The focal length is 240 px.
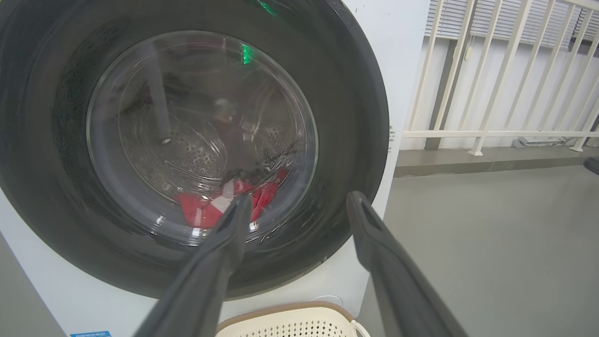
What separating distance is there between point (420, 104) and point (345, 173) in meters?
1.384

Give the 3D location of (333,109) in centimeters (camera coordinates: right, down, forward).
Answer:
(4.5, -7.7, 31.7)

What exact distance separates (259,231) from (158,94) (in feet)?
0.861

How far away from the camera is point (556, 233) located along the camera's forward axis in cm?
94.8

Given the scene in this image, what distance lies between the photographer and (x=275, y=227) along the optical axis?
16.11 inches

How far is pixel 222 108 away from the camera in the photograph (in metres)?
0.368

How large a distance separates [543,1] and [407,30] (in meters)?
1.568

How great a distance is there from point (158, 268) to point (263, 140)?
25.6 centimetres

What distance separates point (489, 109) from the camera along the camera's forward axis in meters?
1.414

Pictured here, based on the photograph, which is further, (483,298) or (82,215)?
(483,298)

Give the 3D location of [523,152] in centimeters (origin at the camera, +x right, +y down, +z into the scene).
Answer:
(150.9, -10.9, 155.5)

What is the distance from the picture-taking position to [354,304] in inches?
21.88

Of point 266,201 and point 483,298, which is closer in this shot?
point 266,201

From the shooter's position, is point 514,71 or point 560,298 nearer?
point 560,298

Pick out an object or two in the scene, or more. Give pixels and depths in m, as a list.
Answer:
- door [353, 112]: 0.315 m
- pale railing [501, 86]: 1.361 m
- clothes [200, 211]: 0.423 m

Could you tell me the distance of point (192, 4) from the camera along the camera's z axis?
0.792 ft

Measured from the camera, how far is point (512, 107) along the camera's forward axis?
4.710ft

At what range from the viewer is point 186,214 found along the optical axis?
415mm
